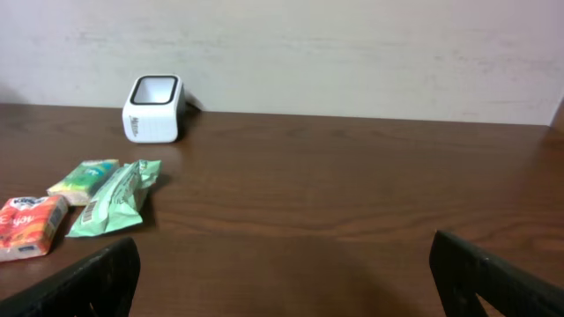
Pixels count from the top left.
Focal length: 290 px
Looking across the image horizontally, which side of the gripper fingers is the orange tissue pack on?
Left
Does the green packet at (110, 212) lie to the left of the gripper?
Yes
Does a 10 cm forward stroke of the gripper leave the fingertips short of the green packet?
Yes
